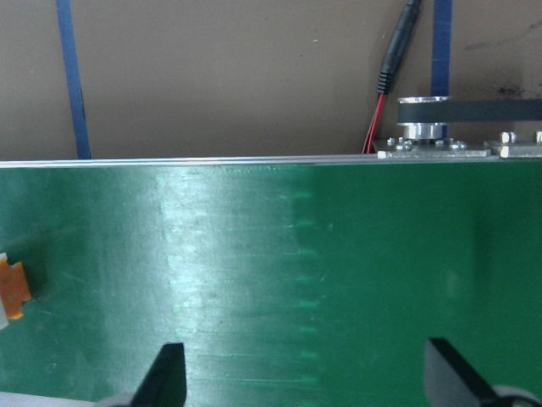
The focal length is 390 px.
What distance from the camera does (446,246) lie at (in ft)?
0.606

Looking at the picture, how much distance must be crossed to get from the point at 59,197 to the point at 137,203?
0.155ft

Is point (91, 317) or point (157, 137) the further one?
point (157, 137)

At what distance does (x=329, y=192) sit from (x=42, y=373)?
0.707 feet

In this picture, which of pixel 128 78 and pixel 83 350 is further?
pixel 128 78

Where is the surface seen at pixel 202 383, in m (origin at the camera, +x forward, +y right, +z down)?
(0.226, -0.041, 0.104)

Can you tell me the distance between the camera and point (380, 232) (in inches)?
7.43

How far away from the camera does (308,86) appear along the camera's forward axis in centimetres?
24.7

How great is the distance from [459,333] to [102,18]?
0.287 meters

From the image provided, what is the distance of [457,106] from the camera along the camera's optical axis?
0.624 ft

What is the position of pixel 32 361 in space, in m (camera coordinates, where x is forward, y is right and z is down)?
(0.247, -0.153, 0.100)

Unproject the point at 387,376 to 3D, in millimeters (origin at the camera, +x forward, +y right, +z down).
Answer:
(205, 59, 91)

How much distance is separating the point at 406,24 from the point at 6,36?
0.886ft

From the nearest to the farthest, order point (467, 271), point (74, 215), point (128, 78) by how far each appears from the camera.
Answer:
point (467, 271), point (74, 215), point (128, 78)

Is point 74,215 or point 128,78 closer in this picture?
point 74,215

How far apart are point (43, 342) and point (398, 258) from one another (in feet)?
0.716

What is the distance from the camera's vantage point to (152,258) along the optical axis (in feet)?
0.706

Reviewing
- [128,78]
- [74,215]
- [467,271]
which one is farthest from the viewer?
[128,78]

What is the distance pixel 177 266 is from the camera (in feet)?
0.701

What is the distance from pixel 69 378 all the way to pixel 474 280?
0.243 m

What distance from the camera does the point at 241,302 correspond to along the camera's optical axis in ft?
0.692

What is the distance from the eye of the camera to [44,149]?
0.946 feet

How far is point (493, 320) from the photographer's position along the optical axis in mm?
189
